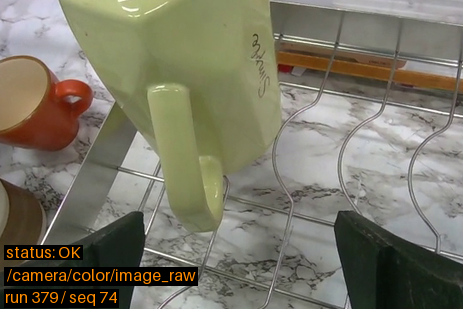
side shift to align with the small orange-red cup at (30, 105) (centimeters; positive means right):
-14.3
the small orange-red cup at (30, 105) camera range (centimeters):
22.5
